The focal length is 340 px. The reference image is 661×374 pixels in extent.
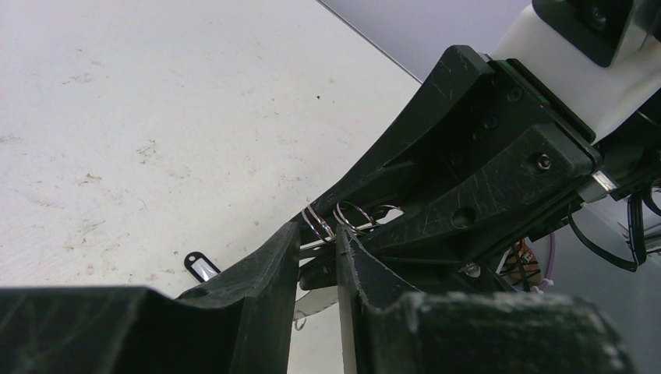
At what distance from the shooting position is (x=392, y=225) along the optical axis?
0.146 m

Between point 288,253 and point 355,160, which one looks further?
point 355,160

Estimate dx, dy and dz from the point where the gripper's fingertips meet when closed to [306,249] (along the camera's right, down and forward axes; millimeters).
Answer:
(-5, 10, 5)

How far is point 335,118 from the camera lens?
55.0cm

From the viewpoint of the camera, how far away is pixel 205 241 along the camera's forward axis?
37.1 centimetres

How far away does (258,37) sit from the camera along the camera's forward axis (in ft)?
1.970

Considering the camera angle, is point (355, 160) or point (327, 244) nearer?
point (327, 244)

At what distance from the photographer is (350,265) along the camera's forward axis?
0.310 feet

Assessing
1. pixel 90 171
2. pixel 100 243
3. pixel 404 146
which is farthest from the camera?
pixel 90 171

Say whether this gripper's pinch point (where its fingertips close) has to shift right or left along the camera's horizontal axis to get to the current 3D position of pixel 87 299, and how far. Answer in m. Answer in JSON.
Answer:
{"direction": "left", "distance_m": 0.019}

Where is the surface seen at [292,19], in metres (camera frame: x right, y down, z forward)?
(-0.072, -0.344, 0.669)

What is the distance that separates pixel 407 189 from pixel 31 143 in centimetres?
41.6

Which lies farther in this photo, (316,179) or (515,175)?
(316,179)

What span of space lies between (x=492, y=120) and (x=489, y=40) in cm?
61.0

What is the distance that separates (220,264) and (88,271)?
12.1cm

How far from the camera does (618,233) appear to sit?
0.641m

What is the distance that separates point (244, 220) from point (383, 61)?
0.474 m

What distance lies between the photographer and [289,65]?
585 millimetres

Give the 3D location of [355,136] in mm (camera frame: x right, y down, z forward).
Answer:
(44, -87, 542)

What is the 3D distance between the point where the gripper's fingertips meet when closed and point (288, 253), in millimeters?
41

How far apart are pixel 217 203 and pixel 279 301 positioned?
0.331 meters

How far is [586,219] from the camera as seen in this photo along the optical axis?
2.075 feet

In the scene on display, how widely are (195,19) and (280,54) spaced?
0.153 metres

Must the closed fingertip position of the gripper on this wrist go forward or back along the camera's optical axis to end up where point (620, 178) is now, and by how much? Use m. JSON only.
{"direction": "forward", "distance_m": 0.062}

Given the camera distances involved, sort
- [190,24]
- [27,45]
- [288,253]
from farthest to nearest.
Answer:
1. [190,24]
2. [27,45]
3. [288,253]

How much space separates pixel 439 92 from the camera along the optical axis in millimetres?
144

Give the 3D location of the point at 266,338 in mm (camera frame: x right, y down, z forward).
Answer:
(-14, 33, 76)
